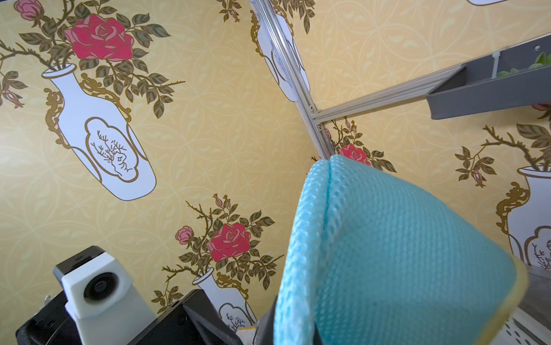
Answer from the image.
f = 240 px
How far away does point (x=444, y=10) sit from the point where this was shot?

384 millimeters.

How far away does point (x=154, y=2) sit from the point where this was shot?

627 millimeters.

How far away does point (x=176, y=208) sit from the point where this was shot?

673 millimeters.

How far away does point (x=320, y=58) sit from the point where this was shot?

664 millimeters.

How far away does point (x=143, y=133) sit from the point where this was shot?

630 millimeters.

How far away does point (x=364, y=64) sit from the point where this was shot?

557 millimeters.

